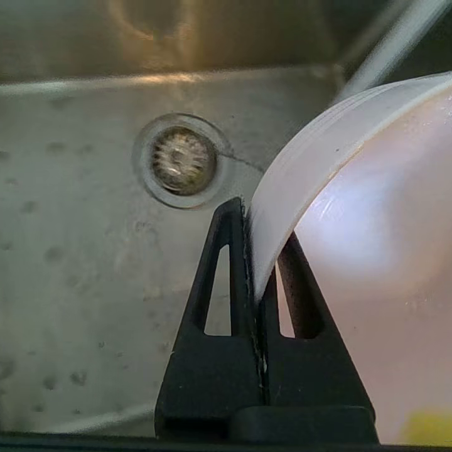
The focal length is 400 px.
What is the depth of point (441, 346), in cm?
17.6
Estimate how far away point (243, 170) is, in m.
0.512
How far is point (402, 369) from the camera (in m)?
0.173
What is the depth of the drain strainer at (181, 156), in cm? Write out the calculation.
Real size: about 11.6 cm
Opposite edges: (158, 117), (207, 200)
Size in pixels = sqrt((207 - 158)^2 + (200 - 117)^2) = 96 px
Distance from the camera = focal length * real size / size in pixels = 400 * 11.6 / 96 = 48.3 cm
